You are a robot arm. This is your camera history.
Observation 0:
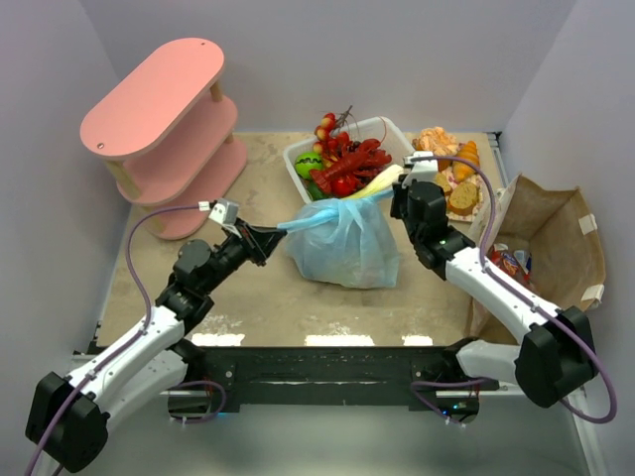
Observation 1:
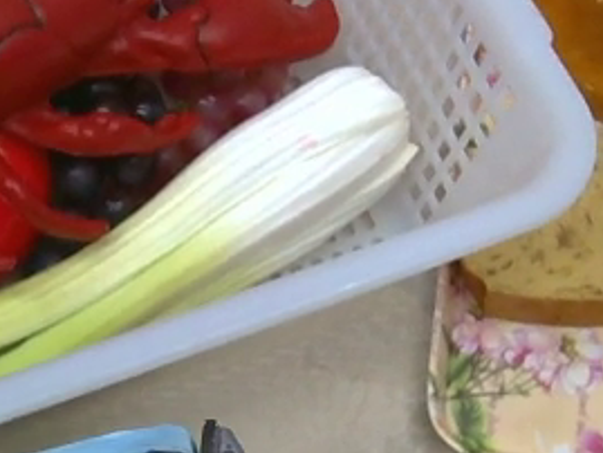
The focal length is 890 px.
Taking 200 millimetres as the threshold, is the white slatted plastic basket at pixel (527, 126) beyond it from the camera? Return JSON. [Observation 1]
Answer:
{"value": true}
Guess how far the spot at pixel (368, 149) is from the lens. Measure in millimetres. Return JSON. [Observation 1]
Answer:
{"value_mm": 355}
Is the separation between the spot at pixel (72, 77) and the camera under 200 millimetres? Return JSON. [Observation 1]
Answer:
{"value": false}
